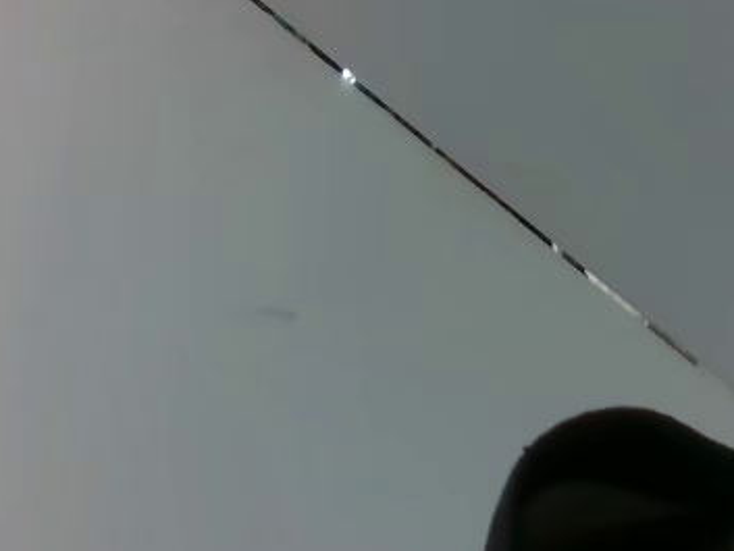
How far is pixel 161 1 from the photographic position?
884 mm

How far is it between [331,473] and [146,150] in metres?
0.249

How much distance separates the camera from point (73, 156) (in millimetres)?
848

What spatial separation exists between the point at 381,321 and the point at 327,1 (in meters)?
0.212

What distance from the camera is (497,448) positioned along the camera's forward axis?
817 millimetres

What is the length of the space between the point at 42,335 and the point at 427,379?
24.7 centimetres

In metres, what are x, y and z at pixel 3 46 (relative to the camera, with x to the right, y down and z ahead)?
(-0.242, -0.152, 0.865)

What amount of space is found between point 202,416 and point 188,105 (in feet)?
0.704

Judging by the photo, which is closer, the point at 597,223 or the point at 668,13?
the point at 668,13

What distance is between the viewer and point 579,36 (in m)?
0.682

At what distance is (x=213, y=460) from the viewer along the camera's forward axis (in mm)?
799

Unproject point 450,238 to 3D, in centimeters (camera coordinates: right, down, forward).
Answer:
(5.7, -2.6, 85.4)

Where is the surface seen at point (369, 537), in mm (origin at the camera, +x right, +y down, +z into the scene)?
(1, 166, 793)

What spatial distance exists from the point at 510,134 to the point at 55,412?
33.4cm

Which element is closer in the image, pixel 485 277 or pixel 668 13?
pixel 668 13

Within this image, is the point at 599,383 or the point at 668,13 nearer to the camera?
the point at 668,13

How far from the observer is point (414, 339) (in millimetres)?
833

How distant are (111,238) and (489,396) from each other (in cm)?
26.9

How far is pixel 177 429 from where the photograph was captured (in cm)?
80.2

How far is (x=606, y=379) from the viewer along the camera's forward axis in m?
0.835

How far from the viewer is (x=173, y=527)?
78.5 cm
